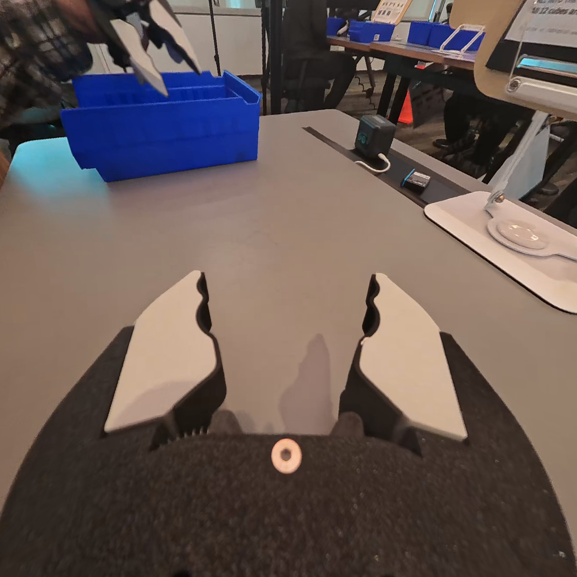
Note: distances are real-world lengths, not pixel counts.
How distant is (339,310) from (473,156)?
102.08 inches

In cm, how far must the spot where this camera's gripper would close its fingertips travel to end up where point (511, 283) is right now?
30.4

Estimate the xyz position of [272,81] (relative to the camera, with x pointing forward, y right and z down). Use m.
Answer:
(1.090, -0.074, -0.932)

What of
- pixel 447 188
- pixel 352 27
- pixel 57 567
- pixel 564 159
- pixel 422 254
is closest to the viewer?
pixel 57 567

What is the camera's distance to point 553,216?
873 mm

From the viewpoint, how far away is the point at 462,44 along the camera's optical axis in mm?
1463

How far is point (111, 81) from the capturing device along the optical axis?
17.59 inches

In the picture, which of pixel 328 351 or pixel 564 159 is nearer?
pixel 328 351

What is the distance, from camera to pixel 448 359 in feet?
0.249

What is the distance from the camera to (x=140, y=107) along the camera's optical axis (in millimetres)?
335

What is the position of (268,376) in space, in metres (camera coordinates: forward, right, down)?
(0.206, -0.017, 0.074)

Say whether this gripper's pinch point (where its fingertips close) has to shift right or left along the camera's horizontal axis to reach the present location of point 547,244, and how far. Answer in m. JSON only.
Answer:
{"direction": "right", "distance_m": 0.349}

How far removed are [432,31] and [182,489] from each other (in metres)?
2.554

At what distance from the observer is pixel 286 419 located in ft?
0.607

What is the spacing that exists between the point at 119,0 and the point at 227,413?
532 mm

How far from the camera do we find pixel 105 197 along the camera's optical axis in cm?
36.7

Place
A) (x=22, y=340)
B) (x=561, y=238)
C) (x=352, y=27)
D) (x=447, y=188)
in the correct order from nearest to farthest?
(x=22, y=340), (x=561, y=238), (x=447, y=188), (x=352, y=27)

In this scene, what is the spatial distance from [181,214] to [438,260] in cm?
35.4

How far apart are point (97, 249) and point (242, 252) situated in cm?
17.7

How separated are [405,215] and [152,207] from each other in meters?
0.380

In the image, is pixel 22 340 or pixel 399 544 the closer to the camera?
pixel 399 544

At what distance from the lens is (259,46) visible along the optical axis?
4.030 m

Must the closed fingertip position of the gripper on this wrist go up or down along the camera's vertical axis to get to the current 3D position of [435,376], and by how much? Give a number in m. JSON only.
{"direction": "down", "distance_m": 0.035}

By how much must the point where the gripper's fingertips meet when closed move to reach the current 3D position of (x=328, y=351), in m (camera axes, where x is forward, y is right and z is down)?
(0.079, 0.037, 0.067)

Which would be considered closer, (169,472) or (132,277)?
(169,472)

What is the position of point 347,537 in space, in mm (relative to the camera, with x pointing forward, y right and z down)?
(40, 10, 41)

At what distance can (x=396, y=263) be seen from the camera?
0.303 meters
